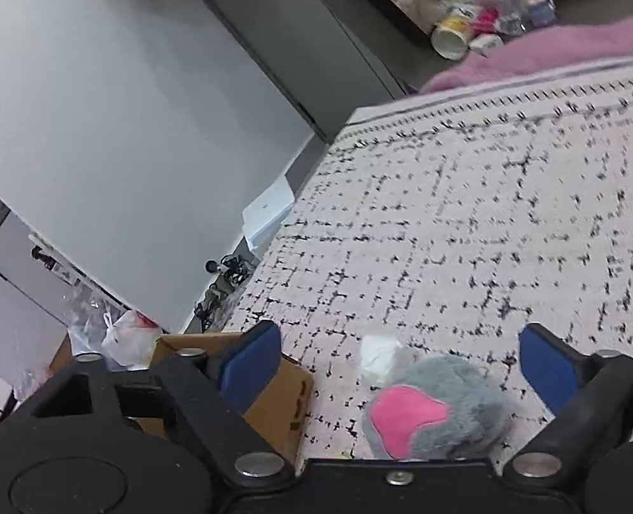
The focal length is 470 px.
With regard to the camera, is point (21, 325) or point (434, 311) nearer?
point (434, 311)

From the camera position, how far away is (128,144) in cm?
133.2

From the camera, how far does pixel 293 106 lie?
166.9cm

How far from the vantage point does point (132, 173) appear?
53.09 inches

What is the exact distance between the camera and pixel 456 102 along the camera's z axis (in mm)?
514

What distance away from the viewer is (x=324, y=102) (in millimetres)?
1574

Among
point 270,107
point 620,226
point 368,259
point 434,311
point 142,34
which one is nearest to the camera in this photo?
point 620,226

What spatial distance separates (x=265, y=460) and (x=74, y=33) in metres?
1.489

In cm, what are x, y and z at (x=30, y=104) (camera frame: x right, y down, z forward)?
(-84.9, -40.6, 113.3)

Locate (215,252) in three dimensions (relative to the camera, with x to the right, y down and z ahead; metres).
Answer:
(-0.335, -0.012, 1.546)

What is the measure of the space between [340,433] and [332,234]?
23.6cm

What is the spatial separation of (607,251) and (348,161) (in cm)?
37.6

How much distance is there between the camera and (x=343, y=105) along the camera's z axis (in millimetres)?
1531

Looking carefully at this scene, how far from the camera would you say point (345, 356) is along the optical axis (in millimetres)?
426

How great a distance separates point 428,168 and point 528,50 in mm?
226

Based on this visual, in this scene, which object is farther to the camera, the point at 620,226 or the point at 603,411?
the point at 620,226

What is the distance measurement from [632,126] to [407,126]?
283 millimetres

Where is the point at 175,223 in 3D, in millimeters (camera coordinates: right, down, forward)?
(-449, -99, 1448)

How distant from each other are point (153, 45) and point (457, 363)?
141.4cm

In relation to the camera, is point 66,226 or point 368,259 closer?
point 368,259

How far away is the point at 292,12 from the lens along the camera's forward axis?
1267 mm

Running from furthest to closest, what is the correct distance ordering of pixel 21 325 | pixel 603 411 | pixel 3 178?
pixel 21 325 > pixel 3 178 > pixel 603 411

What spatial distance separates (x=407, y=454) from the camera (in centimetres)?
25.9
